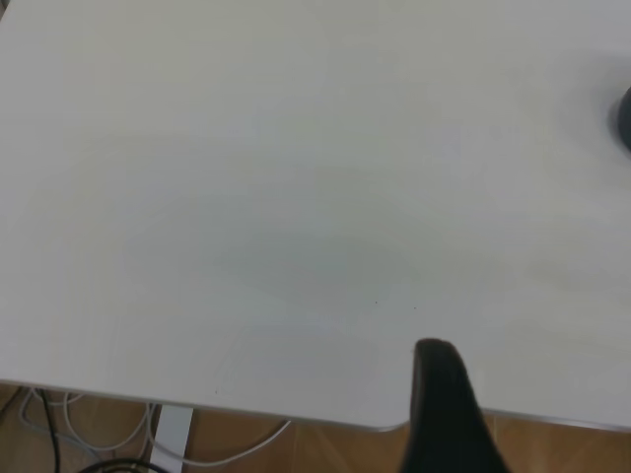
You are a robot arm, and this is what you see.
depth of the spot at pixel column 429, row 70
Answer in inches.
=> 21.5
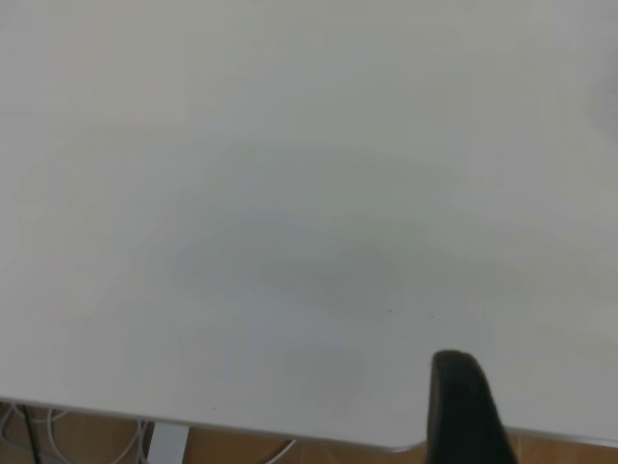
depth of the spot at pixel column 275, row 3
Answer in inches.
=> 21.9
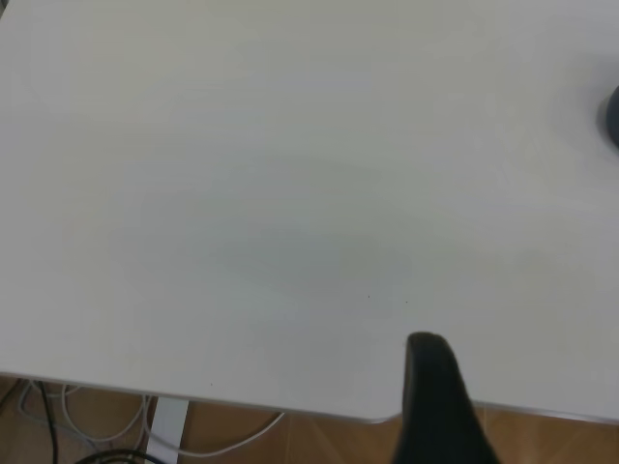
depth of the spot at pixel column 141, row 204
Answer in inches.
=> 18.1
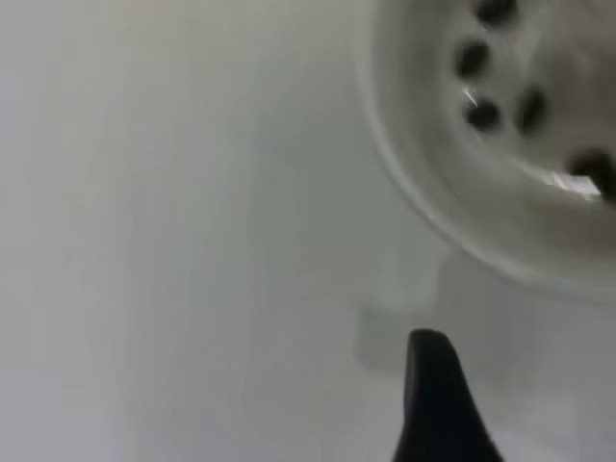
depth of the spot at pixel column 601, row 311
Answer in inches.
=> 5.8
